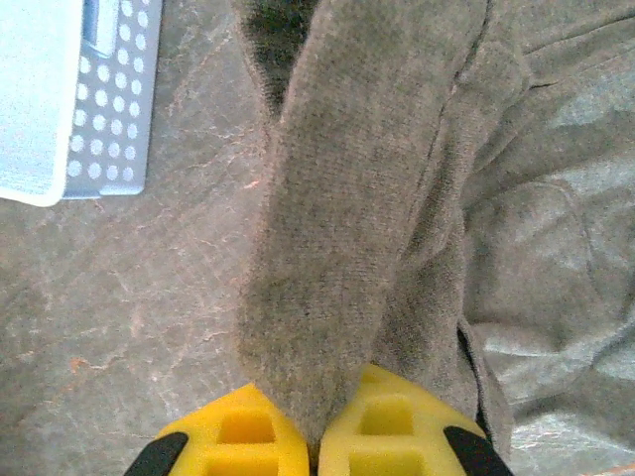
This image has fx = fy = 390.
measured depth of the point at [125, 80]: 254 mm
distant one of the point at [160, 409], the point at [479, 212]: the point at [160, 409]
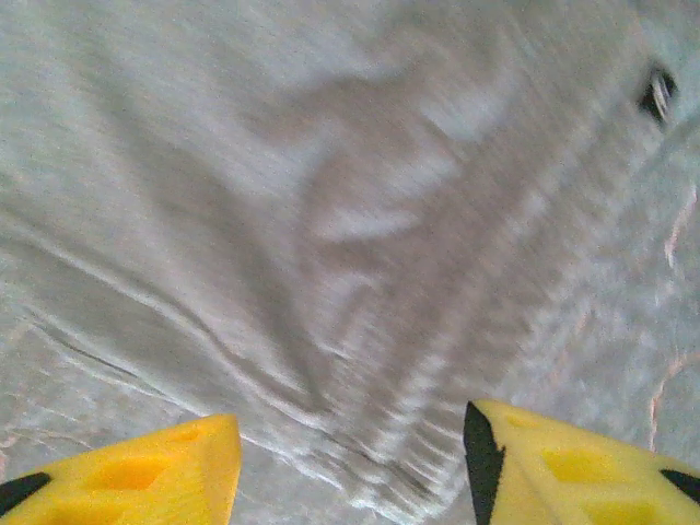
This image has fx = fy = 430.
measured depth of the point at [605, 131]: 195 mm
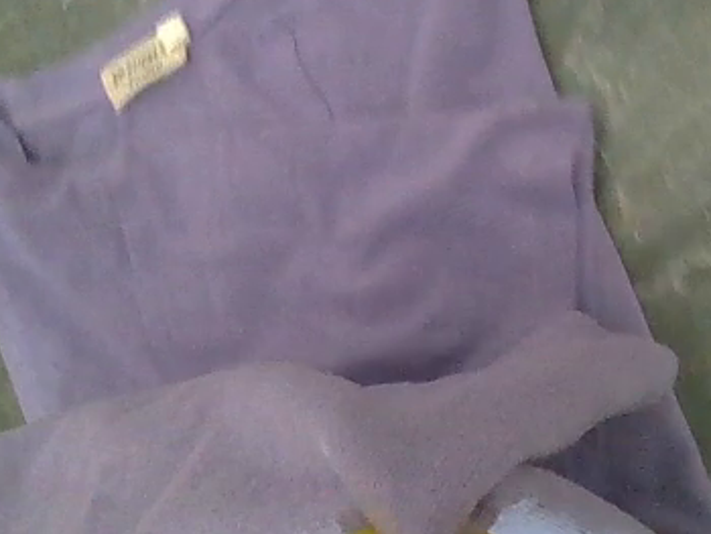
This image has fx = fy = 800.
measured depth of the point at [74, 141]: 334 mm
